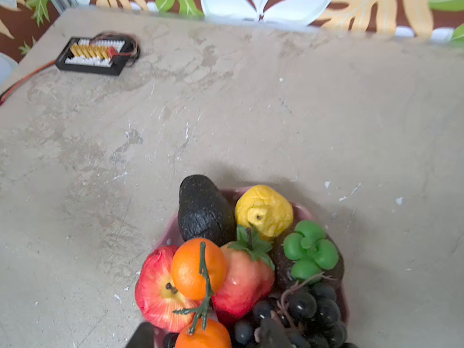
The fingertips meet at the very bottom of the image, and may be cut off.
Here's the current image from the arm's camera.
<question>How much distance separates the camera from the bumpy black avocado near (x=206, y=212), in centimetres?</question>
<answer>28.1</answer>
<question>Would the tool's pointing direction hit within 4 centimetres of the bumpy black avocado near (x=206, y=212)? Write 1 for yes and 0 for no.</question>
<answer>0</answer>
